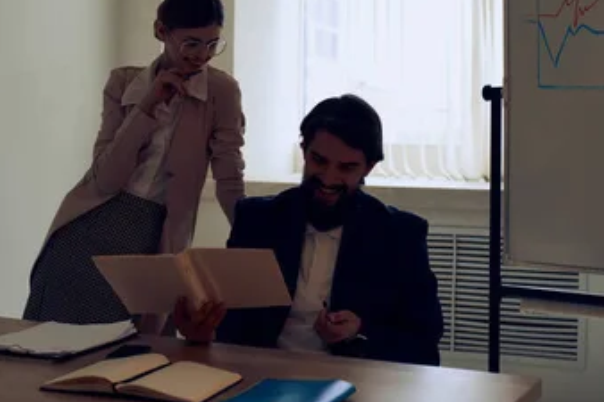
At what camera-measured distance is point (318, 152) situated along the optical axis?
2.28 m

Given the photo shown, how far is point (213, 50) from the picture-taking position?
8.19ft

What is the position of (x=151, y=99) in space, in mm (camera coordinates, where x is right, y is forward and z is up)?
(-355, 2494, 240)

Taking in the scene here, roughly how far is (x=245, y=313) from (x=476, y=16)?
2.81 meters

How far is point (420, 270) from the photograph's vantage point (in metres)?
2.27

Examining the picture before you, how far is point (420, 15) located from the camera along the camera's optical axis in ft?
16.0

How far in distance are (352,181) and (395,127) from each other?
270 cm

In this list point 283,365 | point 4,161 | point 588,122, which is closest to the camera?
point 283,365

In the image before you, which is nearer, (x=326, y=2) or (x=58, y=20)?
(x=58, y=20)

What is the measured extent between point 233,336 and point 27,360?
1.72 ft

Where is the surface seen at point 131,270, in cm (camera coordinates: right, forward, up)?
(-32, 199, -13)

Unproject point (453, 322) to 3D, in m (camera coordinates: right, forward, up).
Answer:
(0.63, 4.53, -0.51)

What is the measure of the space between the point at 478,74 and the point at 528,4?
186cm

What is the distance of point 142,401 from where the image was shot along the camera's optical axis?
1622 mm

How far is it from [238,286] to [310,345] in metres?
0.31

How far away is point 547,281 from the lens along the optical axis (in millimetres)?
4371

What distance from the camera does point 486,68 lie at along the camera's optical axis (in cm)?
473

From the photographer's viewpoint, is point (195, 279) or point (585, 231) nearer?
point (195, 279)

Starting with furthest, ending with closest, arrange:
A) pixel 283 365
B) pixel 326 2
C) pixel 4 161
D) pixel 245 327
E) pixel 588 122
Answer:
pixel 326 2
pixel 4 161
pixel 588 122
pixel 245 327
pixel 283 365

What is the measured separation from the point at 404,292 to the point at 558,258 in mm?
780

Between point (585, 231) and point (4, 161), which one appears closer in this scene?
point (585, 231)

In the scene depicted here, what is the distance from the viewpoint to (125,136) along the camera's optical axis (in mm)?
2524

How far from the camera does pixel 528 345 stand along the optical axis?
14.4 feet
